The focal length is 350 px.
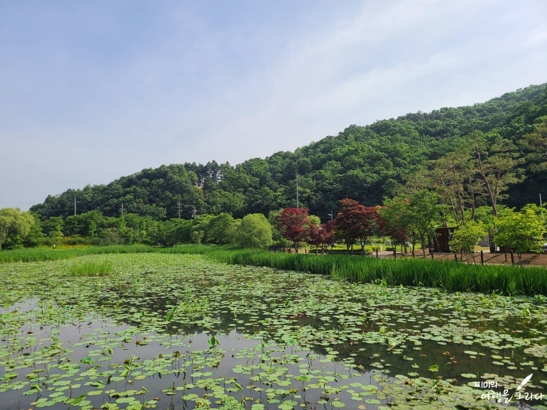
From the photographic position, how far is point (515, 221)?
39.9 ft

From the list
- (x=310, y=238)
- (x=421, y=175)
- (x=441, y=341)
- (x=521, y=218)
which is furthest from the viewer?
(x=421, y=175)

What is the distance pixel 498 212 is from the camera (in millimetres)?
23656

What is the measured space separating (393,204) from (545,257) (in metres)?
6.97

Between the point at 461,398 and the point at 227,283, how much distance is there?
8708mm

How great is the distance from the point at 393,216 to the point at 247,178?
165 ft

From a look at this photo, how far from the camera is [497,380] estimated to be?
373cm

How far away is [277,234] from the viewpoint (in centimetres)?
3750

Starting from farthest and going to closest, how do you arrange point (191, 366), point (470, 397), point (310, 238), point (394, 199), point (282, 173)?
1. point (282, 173)
2. point (310, 238)
3. point (394, 199)
4. point (191, 366)
5. point (470, 397)

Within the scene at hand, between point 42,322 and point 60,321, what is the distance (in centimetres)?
32

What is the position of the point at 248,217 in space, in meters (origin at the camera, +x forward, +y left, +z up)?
(28.08, 2.02, -1.00)

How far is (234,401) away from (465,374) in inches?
102

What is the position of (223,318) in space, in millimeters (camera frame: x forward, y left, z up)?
(6730, 965, -2192)

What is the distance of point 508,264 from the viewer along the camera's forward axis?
1484 cm

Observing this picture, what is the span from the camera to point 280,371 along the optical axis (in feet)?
13.3

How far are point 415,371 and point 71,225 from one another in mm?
60713

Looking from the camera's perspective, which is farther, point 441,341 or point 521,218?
point 521,218

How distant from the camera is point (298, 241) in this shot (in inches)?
1044

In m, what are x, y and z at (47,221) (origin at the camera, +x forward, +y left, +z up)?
(52.56, 33.93, -2.55)

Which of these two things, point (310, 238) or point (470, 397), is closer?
point (470, 397)

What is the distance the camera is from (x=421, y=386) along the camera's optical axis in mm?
3637

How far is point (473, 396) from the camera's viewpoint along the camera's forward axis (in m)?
3.41

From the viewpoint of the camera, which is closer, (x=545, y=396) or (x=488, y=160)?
(x=545, y=396)
